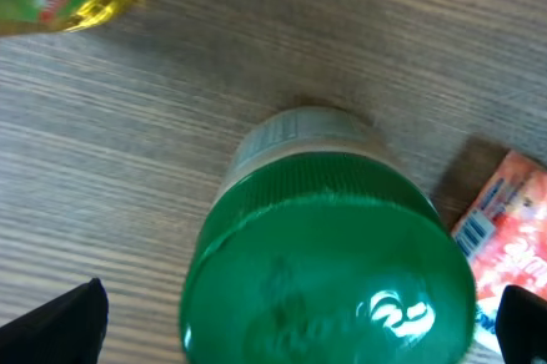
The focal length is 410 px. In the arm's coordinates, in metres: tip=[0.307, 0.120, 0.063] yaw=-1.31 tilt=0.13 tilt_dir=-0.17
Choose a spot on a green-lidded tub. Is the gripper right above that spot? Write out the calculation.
Green-lidded tub: pixel (329, 289)
Spot straight below the gripper: (301, 304)
Error right in the image ≈ 0.005 m
Error up in the image ≈ 0.014 m
Image right, in the arm's axes = (cos(yaw), sin(yaw)) = (cos(-1.31), sin(-1.31)) = (0.258, -0.966)
Image up, in the arm's axes = (-sin(yaw), cos(yaw)) = (0.966, 0.258)
Move = error right × image right + error up × image up = 0.005 × (0.258, -0.966) + 0.014 × (0.966, 0.258) = (0.015, -0.001) m
Target = tip + move = (0.307, 0.120) + (0.015, -0.001) = (0.322, 0.119) m
Distance to move = √(0.015² + (-0.001)²) = 0.015 m
Lined up (within 0.02 m)? 0.015 < 0.02, so yes
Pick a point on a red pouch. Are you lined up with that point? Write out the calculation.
Red pouch: pixel (546, 238)
Spot straight below the gripper: (301, 304)
Error right in the image ≈ 0.092 m
Error up in the image ≈ -0.011 m, after correcting for the viewing angle (in raw pixels, the point is above the landing spot)
Image right, in the arm's axes = (cos(yaw), sin(yaw)) = (cos(-1.31), sin(-1.31)) = (0.258, -0.966)
Image up, in the arm's axes = (-sin(yaw), cos(yaw)) = (0.966, 0.258)
Move = error right × image right + error up × image up = 0.092 × (0.258, -0.966) + (-0.011) × (0.966, 0.258) = (0.013, -0.092) m
Target = tip + move = (0.307, 0.120) + (0.013, -0.092) = (0.320, 0.028) m
Distance to move = √(0.013² + (-0.092)²) = 0.093 m
Lined up (within 0.02 m)? 0.093 ≥ 0.02, so no
